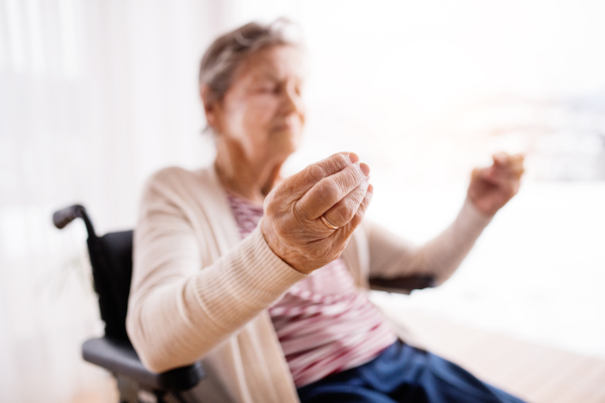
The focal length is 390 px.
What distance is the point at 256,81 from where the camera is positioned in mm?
840

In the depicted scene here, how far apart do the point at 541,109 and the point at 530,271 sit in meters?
0.78

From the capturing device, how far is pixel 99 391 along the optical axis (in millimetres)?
1767

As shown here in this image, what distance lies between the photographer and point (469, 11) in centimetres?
171

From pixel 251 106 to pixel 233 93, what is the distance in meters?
0.06

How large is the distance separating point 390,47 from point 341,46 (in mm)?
264

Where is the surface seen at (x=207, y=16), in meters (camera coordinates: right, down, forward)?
(-0.57, -1.10, 2.34)

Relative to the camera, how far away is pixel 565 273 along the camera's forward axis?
180cm

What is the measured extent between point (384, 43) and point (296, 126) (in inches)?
48.8

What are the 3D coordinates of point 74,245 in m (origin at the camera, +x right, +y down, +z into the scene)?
(-0.97, 0.19, 1.67)

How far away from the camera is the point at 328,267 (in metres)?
0.89

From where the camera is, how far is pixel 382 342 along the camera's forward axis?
2.85 ft

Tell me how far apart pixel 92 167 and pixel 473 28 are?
177 centimetres

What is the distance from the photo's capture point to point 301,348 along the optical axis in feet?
2.55

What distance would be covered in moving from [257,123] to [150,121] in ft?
4.58

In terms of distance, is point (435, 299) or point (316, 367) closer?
point (316, 367)

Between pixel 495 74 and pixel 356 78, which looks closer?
pixel 495 74

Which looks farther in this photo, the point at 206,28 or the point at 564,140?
the point at 206,28

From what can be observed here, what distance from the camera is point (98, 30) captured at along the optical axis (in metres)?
1.75

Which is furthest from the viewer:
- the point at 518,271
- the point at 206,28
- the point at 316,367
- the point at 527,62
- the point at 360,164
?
the point at 206,28

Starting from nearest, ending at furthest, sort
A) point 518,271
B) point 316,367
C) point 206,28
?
1. point 316,367
2. point 518,271
3. point 206,28

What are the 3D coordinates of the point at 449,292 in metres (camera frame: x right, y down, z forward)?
(0.87, 0.54, 2.33)

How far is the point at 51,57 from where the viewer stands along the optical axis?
62.0 inches
